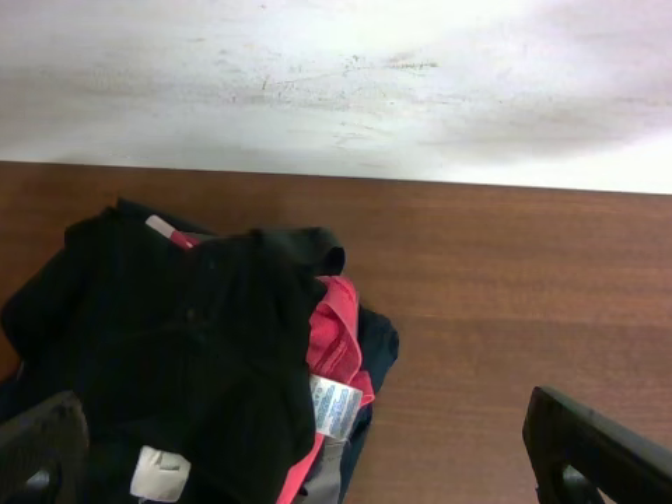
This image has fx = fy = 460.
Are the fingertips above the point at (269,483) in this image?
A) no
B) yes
B) yes
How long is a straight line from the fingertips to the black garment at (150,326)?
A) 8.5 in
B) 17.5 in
A) 8.5 in
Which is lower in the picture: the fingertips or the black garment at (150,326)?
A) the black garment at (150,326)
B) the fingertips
B) the fingertips
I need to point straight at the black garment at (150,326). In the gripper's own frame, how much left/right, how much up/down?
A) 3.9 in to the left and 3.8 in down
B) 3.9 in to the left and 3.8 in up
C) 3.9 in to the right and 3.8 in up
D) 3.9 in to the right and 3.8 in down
A) 3.9 in to the left and 3.8 in down
